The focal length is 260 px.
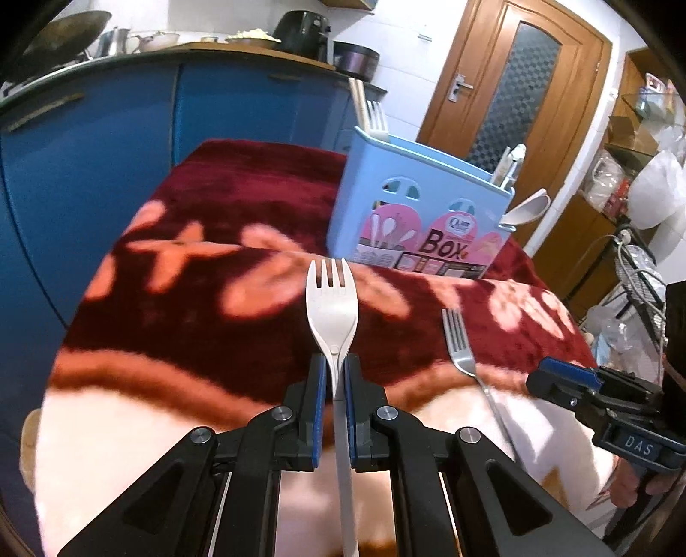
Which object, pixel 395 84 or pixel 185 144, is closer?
pixel 185 144

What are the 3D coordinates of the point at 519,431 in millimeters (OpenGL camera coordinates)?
(136, -103, -144)

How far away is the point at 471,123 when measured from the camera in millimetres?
1079

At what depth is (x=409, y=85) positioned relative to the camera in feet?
3.57

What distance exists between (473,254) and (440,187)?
96 mm

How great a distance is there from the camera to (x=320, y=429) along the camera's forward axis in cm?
7.8

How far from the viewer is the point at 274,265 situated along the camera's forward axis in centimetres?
19.8

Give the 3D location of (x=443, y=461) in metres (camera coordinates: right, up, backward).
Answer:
(0.032, -0.051, -0.064)

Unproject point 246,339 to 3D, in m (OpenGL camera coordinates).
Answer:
(-0.054, -0.027, -0.150)

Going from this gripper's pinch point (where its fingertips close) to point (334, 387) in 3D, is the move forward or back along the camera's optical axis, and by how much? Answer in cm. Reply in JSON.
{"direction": "back", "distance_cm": 1.8}

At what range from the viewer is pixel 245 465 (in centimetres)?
5.6

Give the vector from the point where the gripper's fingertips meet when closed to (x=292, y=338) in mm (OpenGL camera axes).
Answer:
(-27, 7, -29)

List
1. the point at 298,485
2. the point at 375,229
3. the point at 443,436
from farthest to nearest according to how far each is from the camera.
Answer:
the point at 375,229 → the point at 298,485 → the point at 443,436

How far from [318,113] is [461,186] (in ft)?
3.01

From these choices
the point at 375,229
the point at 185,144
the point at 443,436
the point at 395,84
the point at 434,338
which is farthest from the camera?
the point at 395,84

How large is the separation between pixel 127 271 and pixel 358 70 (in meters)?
1.40

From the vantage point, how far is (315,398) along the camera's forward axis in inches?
3.44

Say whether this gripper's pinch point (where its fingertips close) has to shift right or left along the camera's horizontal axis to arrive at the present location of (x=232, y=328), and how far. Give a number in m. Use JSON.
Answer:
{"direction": "left", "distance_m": 0.064}

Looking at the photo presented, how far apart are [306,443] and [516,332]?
0.24m

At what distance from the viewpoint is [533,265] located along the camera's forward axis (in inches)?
14.51

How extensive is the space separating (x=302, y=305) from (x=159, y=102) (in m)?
0.52

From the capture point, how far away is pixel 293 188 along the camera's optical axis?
11.90 inches

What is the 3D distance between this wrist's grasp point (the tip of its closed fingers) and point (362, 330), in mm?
50

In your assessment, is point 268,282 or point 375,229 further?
point 375,229

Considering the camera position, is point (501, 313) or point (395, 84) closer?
point (501, 313)

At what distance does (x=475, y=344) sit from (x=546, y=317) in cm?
16.8

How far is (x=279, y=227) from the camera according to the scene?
0.26 meters
